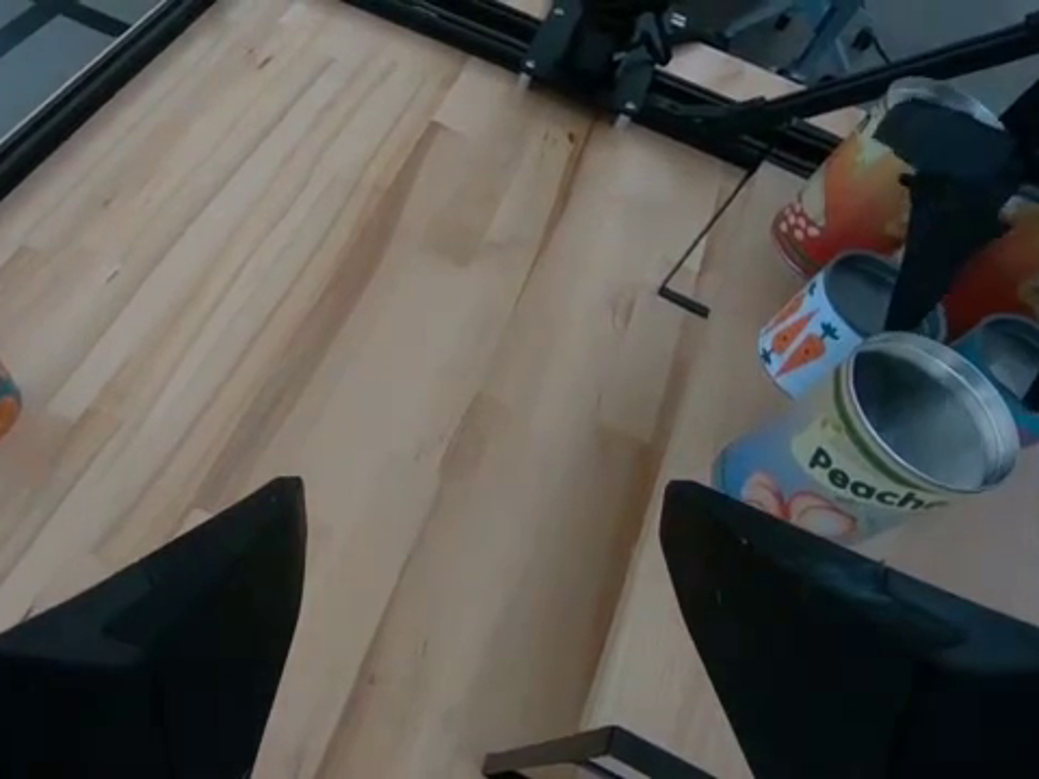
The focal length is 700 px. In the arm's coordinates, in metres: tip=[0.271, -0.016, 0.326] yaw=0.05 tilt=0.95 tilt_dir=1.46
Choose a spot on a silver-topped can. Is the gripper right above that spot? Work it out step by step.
Silver-topped can: pixel (895, 442)
Going straight down, the gripper lands at: (323, 761)
Offset right in the image ≈ 0.187 m
Offset up in the image ≈ 0.085 m
Image right, in the arm's axes = (cos(yaw), sin(yaw)) = (cos(0.05), sin(0.05)) = (0.999, 0.050)
Image up, in the arm's axes = (-sin(yaw), cos(yaw)) = (-0.050, 0.999)
Move = offset right × image right + offset up × image up = 0.187 × (0.999, 0.050) + 0.085 × (-0.050, 0.999) = (0.183, 0.094) m
New position = tip + move = (0.271, -0.016) + (0.183, 0.094) = (0.454, 0.078) m
Length of the move = √(0.183² + 0.094²) = 0.206 m
Lined up (within 0.02 m)? 0.206 ≥ 0.02, so no
